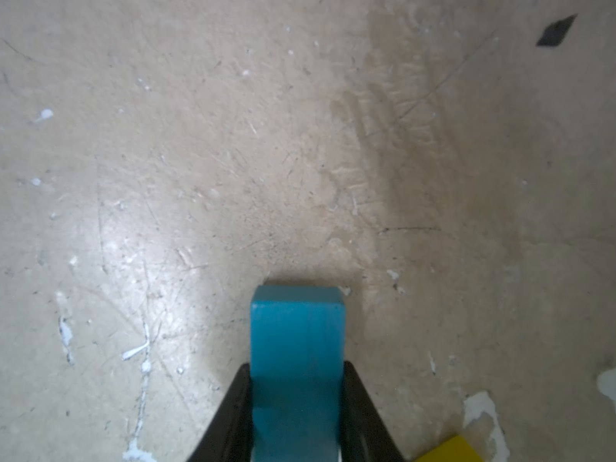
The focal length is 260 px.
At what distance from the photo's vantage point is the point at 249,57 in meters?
0.09

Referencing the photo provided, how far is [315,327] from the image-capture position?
0.08m

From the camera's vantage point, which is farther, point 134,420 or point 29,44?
point 134,420

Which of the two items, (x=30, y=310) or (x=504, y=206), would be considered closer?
(x=30, y=310)

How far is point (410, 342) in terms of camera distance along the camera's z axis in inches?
4.35

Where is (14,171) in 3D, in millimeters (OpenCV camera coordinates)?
(-94, -18, 77)

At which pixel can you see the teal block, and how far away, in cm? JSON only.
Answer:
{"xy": [297, 360], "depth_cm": 8.2}

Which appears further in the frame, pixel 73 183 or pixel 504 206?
pixel 504 206

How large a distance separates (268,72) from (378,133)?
43mm

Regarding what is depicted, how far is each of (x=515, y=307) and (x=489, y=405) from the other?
43mm

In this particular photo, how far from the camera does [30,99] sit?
7.5 centimetres

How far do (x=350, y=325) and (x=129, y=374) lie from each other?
8.4 cm

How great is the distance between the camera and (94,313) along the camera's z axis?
0.09 meters

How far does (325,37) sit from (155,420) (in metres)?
0.14

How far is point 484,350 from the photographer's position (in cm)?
11.8

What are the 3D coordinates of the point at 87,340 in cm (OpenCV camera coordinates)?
(-7.9, 3.6, 8.7)

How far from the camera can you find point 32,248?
0.08m

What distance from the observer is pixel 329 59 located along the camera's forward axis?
90mm
